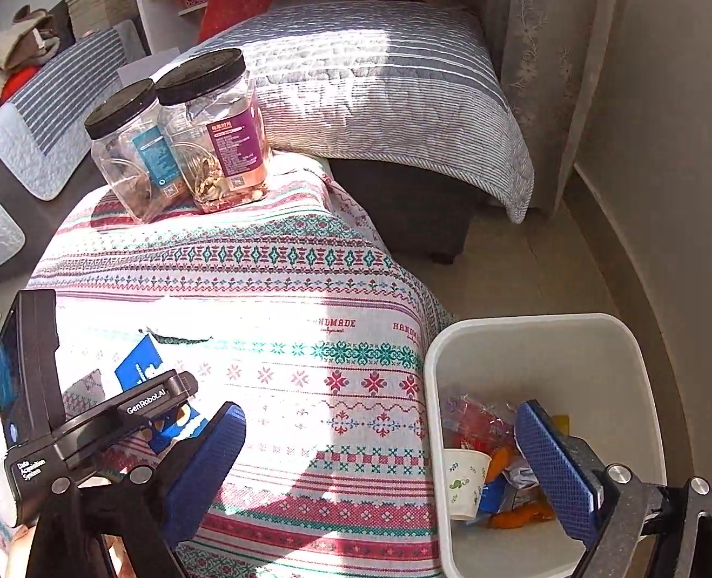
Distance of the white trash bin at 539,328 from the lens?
Approximately 0.259 metres

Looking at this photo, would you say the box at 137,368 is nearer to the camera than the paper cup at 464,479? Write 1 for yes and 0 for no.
1

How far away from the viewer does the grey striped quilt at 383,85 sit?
Approximately 0.322 metres

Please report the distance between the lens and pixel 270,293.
Approximately 0.292 metres

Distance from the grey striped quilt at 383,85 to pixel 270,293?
Approximately 0.256 metres

